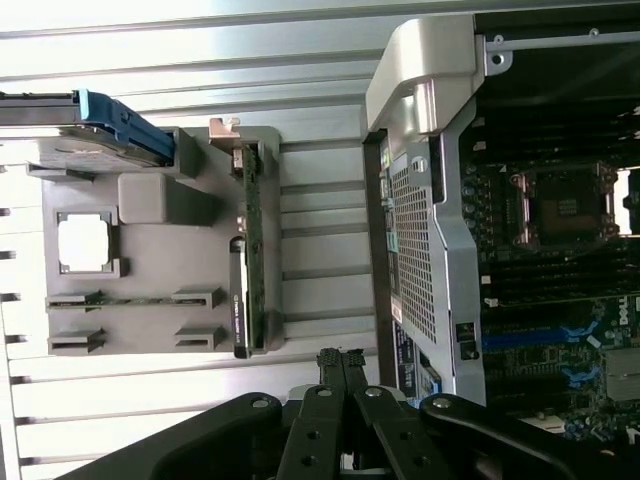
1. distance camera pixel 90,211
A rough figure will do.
Roughly 35 centimeters.
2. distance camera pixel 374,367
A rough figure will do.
Roughly 37 centimeters.
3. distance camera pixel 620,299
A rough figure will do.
Roughly 36 centimeters.
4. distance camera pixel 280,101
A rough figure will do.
Roughly 36 centimeters.
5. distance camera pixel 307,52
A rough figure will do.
Roughly 36 centimeters.
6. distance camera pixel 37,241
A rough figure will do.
Roughly 37 centimeters.
